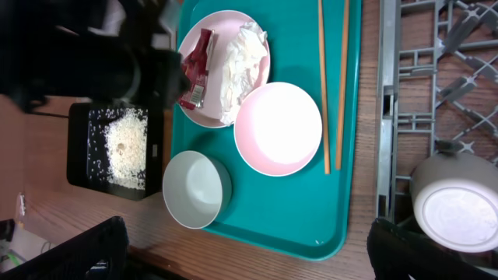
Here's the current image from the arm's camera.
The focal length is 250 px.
[INFO] fingertip closer (the white bowl located at (196, 179) or the chopstick located at (341, 102)): the chopstick
